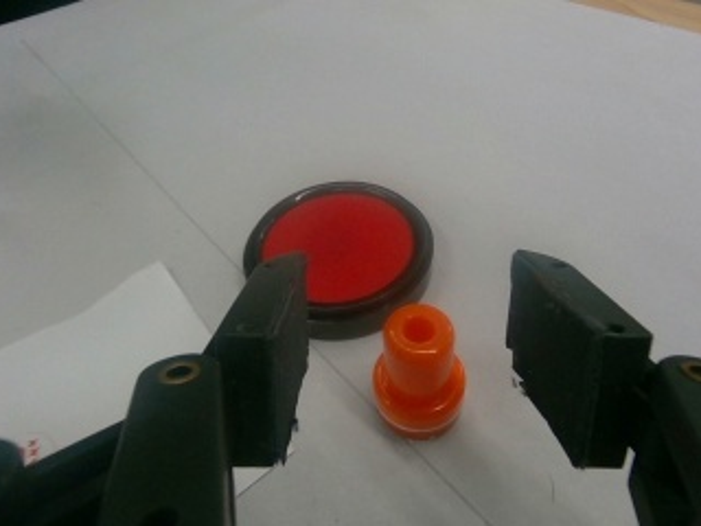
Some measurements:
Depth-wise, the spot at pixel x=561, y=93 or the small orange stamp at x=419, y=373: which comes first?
small orange stamp at x=419, y=373
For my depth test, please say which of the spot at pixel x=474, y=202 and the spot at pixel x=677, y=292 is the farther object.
spot at pixel x=474, y=202
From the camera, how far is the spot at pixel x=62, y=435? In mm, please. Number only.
149
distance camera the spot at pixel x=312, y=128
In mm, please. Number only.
250
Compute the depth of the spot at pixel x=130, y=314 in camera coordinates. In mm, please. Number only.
178
